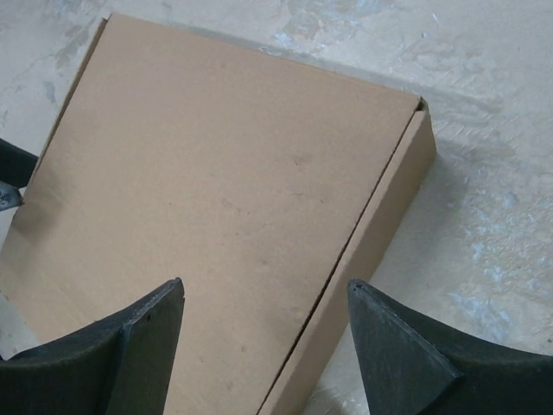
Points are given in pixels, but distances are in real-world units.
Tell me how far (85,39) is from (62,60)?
4.0cm

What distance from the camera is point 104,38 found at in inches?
11.34

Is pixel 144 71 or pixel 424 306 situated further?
pixel 144 71

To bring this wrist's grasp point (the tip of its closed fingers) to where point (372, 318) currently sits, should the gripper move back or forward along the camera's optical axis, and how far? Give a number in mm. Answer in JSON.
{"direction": "back", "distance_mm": 32}

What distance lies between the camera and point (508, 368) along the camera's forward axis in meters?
0.05

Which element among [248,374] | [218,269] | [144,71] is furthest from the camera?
[144,71]

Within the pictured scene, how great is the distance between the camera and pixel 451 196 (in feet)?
0.70

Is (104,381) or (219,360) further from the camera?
(219,360)

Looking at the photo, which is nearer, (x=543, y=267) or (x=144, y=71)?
(x=543, y=267)

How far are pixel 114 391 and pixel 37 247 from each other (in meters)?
0.24

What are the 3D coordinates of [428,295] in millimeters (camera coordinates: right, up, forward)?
(84, -49, 209)

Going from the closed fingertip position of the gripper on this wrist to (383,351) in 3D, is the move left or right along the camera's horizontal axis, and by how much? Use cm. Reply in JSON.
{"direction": "right", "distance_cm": 3.4}

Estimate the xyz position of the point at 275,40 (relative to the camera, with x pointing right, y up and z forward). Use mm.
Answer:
(-1, 128, 290)

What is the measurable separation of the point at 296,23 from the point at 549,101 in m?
0.17

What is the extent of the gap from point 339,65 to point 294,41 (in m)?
0.04

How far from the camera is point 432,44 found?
23.4cm

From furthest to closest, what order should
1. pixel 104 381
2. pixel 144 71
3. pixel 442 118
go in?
pixel 144 71 > pixel 442 118 > pixel 104 381

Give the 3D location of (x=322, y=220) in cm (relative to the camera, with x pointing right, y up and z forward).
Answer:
(2.2, -0.6, 17.8)

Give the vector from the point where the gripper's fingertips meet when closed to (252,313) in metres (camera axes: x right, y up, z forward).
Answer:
(-0.008, -0.024, 0.037)

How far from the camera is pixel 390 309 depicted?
10.5 cm

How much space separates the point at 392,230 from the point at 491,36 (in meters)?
0.13

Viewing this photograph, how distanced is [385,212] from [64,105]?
0.26 m

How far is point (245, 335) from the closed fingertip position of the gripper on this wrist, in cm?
5.2

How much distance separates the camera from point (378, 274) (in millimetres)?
223

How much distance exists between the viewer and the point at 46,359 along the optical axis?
0.07 m

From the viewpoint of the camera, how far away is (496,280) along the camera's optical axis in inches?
7.70

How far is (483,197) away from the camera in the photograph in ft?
0.68
